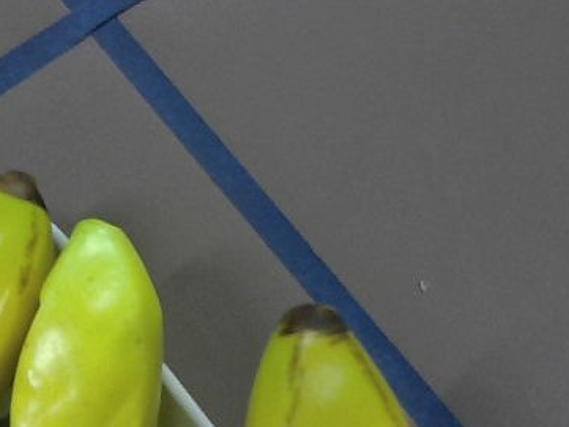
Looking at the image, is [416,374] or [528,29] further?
[528,29]

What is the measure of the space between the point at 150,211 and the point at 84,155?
0.085ft

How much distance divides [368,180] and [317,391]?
0.099m

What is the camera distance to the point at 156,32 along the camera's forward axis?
8.89 inches

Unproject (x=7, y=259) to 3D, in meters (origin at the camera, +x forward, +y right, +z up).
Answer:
(0.165, -0.062, -0.010)

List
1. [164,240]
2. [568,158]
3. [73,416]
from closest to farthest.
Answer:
1. [73,416]
2. [164,240]
3. [568,158]

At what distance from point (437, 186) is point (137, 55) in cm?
10.1

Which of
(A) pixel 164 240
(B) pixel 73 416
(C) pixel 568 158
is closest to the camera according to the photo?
(B) pixel 73 416

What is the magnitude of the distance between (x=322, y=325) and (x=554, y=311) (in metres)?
0.106

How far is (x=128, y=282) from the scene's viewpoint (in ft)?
0.541

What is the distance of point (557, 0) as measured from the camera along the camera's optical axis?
250mm

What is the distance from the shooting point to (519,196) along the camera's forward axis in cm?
22.9

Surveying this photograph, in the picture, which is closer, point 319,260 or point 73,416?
point 73,416

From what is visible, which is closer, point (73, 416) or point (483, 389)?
point (73, 416)

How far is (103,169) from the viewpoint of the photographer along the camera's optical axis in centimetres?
21.3

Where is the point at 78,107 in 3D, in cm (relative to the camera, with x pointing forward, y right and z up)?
(21.6, -6.1, 3.1)

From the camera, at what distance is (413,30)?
0.239 m

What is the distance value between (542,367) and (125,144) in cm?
13.9

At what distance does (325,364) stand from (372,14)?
13.8 cm

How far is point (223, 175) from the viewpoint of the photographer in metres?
0.218

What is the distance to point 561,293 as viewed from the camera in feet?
0.732

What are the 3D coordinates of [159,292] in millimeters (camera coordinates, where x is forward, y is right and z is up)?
(206, -35, -22)

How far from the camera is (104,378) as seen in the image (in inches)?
6.17
